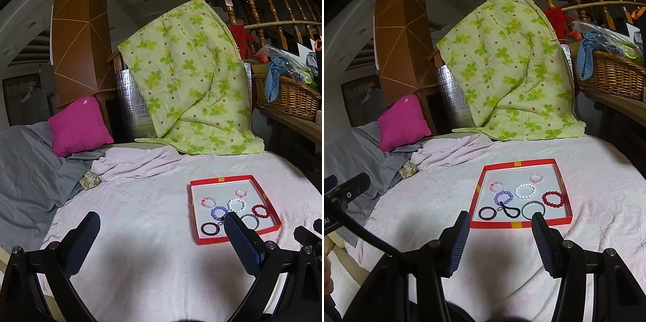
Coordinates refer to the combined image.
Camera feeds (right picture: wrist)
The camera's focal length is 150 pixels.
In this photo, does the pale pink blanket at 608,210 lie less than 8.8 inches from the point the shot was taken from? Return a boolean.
False
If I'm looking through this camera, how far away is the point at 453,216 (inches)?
The depth is 17.5 inches.
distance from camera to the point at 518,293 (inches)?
8.2 inches, roughly.
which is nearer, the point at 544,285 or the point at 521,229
That would be the point at 544,285.
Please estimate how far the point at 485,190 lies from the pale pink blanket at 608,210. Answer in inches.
Somewhere around 15.4 inches.
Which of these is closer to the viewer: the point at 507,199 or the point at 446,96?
The point at 507,199 is closer to the camera.
